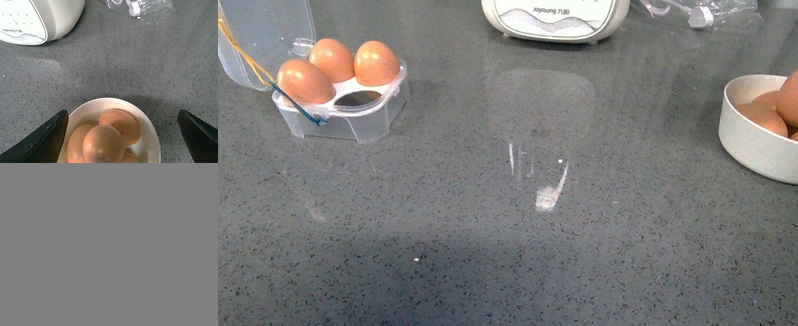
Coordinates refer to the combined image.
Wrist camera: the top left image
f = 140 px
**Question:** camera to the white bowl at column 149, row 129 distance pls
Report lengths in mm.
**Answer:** 157mm.

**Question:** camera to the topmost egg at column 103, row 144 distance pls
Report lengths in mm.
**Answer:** 119mm.

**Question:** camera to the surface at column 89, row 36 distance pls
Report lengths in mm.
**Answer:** 318mm.

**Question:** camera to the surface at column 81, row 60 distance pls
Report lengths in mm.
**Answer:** 282mm.

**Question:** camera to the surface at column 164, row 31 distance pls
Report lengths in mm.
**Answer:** 307mm.

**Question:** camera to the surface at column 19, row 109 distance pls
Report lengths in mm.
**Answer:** 235mm.

